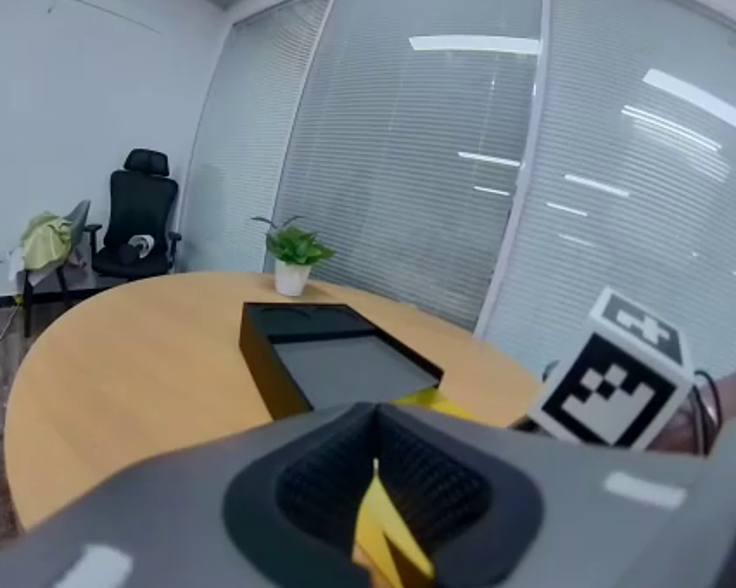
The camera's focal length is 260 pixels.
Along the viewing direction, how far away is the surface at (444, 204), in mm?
Its depth is about 886 mm.
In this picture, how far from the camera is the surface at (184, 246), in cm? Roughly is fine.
About 175 cm from the camera.
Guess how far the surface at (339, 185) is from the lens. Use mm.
It's about 1069 mm away.
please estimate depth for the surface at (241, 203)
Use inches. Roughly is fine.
Somewhere near 54 in.
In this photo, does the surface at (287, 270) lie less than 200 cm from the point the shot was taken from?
Yes.
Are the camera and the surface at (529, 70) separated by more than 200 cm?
No.
